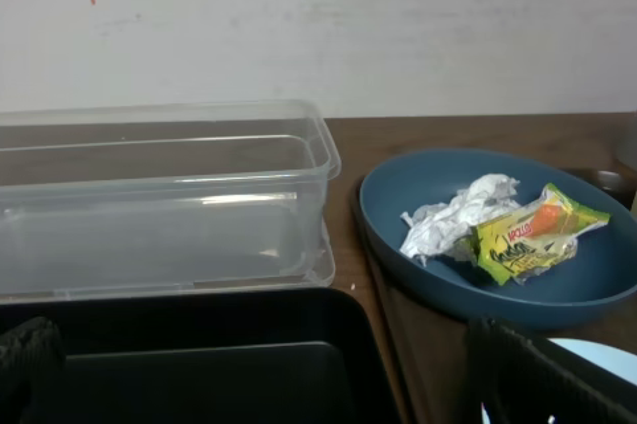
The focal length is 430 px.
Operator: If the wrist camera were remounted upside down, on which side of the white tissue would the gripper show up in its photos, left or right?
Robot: right
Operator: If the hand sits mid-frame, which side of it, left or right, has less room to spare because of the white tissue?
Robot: right
